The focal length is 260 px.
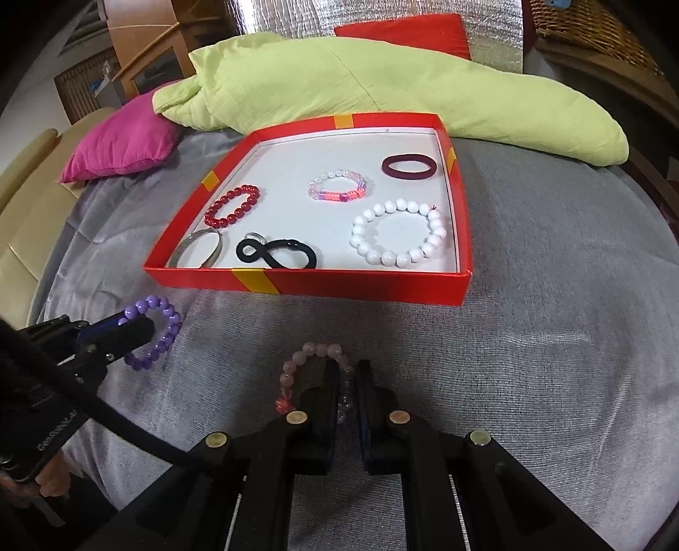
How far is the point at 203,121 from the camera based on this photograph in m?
0.35

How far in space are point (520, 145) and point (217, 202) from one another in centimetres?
39.7

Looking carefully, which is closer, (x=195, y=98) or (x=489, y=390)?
(x=489, y=390)

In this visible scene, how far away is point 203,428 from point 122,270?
255mm

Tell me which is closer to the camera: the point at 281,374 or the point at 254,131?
the point at 281,374

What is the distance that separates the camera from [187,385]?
0.15 metres

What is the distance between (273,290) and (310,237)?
5.3cm

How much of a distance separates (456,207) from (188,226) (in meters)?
0.26

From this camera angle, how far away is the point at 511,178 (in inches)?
8.37

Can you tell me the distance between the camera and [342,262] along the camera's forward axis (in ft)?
0.57

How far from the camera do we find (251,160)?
31.2 centimetres

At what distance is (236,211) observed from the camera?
228 mm

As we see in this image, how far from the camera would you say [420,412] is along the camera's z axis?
0.12 meters

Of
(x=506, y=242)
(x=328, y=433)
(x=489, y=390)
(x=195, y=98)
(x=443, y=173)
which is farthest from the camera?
(x=195, y=98)

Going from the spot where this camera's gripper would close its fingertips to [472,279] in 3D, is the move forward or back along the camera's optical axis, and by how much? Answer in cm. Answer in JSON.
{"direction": "forward", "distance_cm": 2.4}

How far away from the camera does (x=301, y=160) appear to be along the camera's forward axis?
0.28m

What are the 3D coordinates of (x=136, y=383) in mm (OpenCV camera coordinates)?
(-169, 69, 154)

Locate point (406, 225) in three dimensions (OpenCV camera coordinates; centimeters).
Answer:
(4.6, -5.3, 18.2)

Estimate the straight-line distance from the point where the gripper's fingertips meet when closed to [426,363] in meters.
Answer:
0.04

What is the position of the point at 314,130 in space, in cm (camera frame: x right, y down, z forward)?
(-4.2, -23.4, 30.7)

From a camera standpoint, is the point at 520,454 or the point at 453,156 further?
the point at 453,156

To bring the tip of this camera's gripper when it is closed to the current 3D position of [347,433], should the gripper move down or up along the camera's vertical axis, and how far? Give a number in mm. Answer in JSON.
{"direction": "down", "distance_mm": 31}

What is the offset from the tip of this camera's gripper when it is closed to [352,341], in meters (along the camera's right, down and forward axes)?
(0.004, -0.012, 0.017)

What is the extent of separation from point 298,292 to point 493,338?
123 mm

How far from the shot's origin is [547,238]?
0.16m

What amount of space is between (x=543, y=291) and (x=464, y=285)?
7.3 cm

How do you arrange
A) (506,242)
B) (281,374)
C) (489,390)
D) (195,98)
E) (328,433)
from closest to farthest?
1. (328,433)
2. (489,390)
3. (281,374)
4. (506,242)
5. (195,98)
